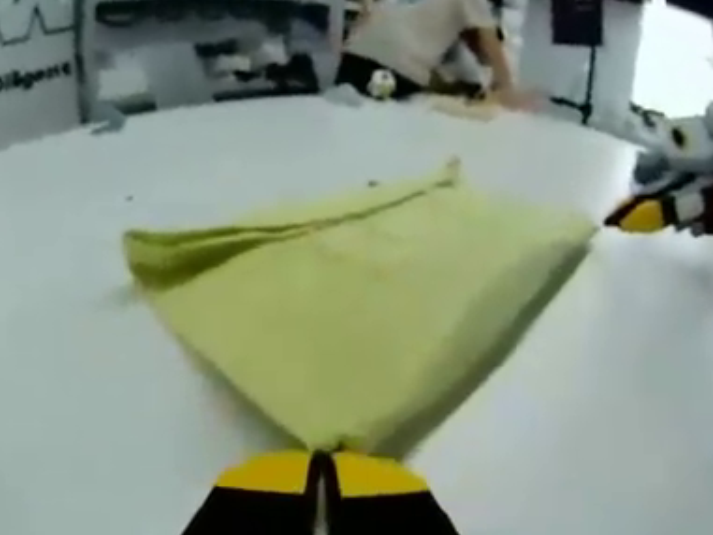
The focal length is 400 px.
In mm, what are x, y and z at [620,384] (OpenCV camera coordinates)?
(153, 65, 184)

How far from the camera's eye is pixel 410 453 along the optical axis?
14.5 centimetres

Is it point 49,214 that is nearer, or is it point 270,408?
point 270,408

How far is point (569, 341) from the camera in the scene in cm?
21.5

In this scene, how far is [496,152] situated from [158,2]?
221.7 cm

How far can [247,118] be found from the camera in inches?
29.03

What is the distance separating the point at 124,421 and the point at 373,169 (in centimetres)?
40.1

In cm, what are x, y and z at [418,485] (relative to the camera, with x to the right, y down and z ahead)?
(1.6, 5.3, 8.6)

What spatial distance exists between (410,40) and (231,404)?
5.075 feet

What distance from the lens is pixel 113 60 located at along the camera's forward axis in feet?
5.01

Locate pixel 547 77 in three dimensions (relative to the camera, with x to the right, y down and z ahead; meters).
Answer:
(2.505, -2.418, 4.277)

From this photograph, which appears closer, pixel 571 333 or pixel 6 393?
pixel 6 393

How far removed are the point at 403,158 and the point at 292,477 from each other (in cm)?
50.0

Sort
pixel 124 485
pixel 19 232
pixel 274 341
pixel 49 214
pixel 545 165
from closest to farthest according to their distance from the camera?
1. pixel 124 485
2. pixel 274 341
3. pixel 19 232
4. pixel 49 214
5. pixel 545 165

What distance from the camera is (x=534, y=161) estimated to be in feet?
2.10

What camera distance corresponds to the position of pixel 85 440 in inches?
4.90

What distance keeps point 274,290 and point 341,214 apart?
11.1 centimetres

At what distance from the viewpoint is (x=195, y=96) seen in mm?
1531

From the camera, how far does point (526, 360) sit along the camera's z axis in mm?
199

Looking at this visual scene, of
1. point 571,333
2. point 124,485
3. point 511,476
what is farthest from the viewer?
point 571,333

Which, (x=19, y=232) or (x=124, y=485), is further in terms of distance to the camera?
(x=19, y=232)

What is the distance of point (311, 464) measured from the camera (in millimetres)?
98

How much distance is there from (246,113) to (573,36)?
191.8 centimetres
